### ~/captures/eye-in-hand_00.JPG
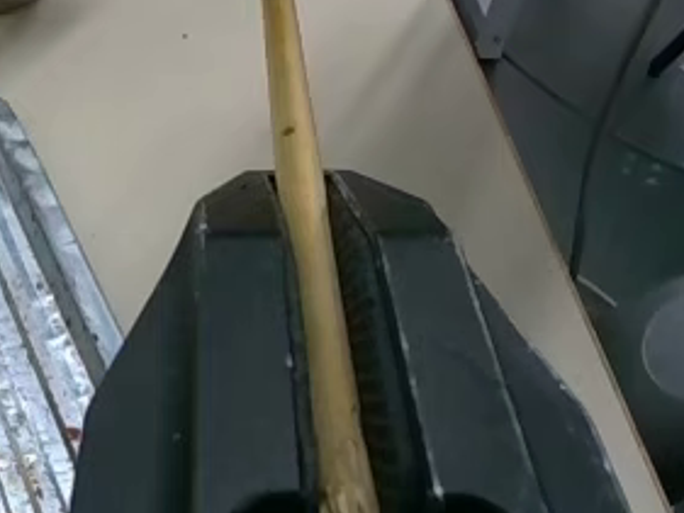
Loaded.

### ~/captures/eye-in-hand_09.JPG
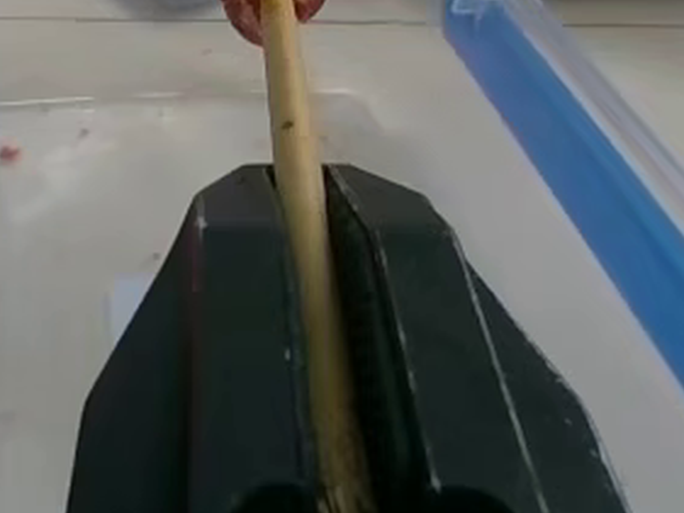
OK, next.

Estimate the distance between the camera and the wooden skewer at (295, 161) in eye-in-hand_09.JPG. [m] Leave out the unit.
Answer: 0.093
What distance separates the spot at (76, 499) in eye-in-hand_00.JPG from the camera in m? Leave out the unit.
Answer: 0.062
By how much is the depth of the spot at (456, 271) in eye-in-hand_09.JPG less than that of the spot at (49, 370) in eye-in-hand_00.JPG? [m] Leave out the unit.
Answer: 0.181
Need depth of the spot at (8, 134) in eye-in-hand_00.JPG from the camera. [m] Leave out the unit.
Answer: 0.316
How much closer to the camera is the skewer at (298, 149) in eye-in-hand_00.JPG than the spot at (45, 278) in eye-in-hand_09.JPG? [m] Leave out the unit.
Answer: 0.120
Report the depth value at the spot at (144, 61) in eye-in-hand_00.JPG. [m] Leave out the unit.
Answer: 0.374
